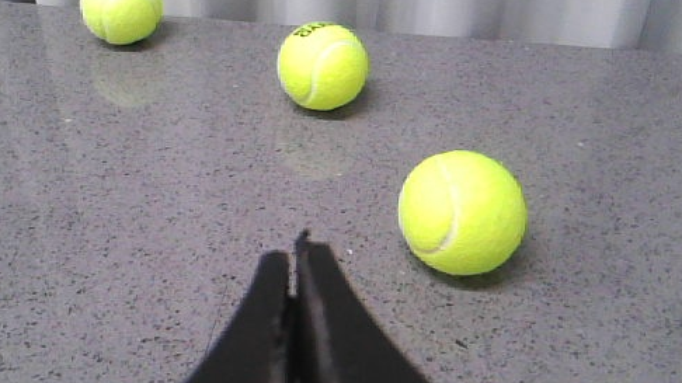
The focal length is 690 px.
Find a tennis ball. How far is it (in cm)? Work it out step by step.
Pixel: (462, 204)
Opposite edges: (399, 212), (526, 212)
Apparent size = 526 - 399 = 127 px
True size ≈ 6.6 cm
Distance = focal length · true size / apparent size = 690 · 6.6 / 127 = 35.9 cm
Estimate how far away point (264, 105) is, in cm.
53.3
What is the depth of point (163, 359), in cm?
33.2
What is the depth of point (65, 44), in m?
0.616
